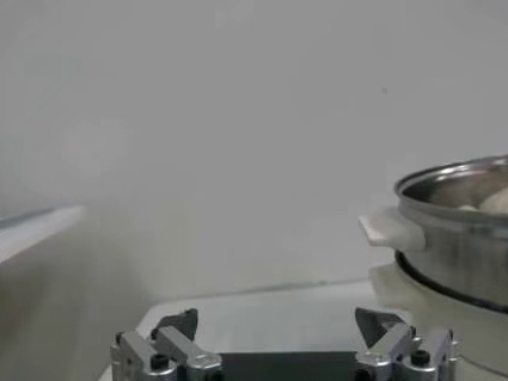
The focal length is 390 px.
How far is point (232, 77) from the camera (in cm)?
64.1
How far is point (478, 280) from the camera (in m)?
0.283
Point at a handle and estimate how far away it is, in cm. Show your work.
Position in the image: (392, 232)
Opposite edges: (363, 229), (422, 229)
Apparent size = 422 - 363 = 59 px
True size ≈ 5.1 cm
Depth = focal length · true size / apparent size = 390 · 5.1 / 59 = 33.7 cm
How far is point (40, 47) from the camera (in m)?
0.651
